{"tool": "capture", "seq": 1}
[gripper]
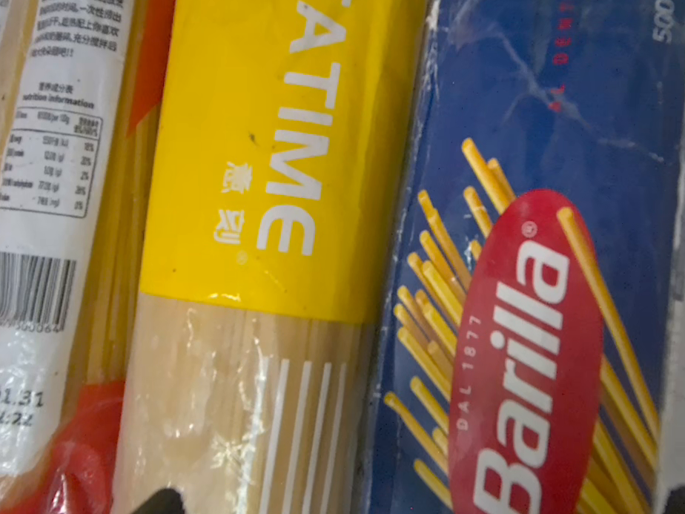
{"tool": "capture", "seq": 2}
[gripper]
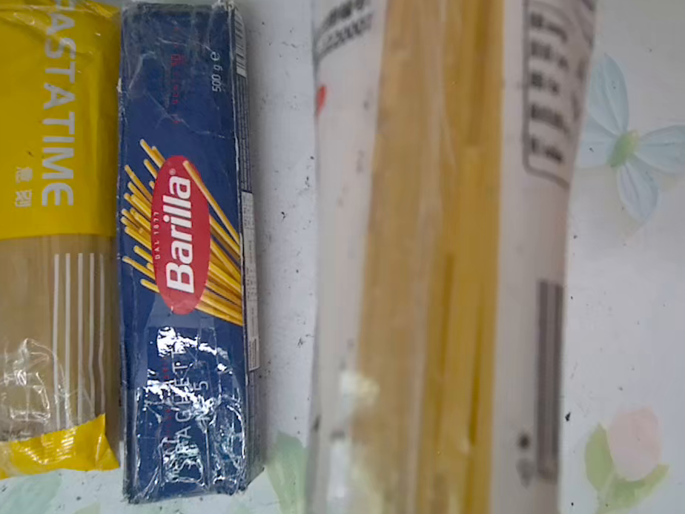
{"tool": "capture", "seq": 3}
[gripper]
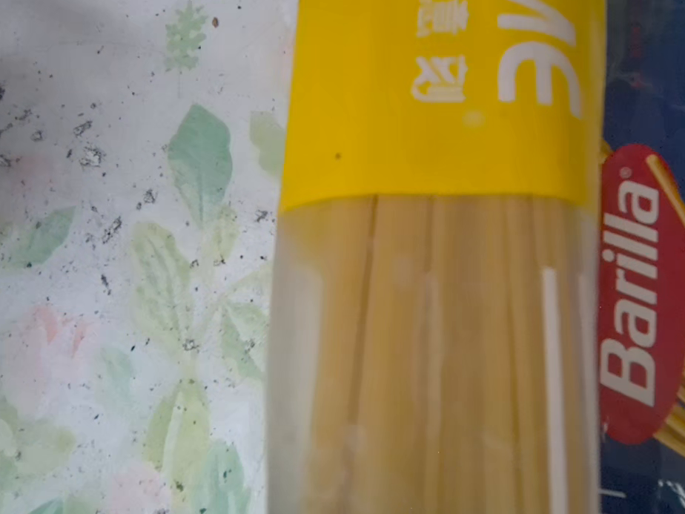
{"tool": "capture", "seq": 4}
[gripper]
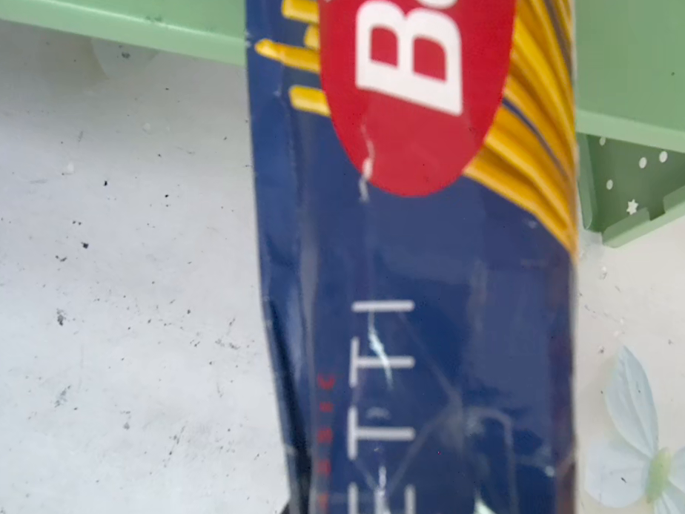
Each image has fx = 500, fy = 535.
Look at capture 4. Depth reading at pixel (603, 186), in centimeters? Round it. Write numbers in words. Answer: Thirty centimetres.
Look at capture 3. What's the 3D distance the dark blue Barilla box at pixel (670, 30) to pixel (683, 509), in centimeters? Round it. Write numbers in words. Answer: Fourteen centimetres.
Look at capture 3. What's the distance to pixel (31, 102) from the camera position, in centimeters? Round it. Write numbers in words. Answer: Twenty-seven centimetres.
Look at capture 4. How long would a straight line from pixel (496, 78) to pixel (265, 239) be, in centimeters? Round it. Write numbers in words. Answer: Four centimetres.
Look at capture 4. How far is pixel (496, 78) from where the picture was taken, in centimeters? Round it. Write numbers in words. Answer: Six centimetres.
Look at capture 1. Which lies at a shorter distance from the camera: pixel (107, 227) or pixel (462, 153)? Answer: Pixel (462, 153).
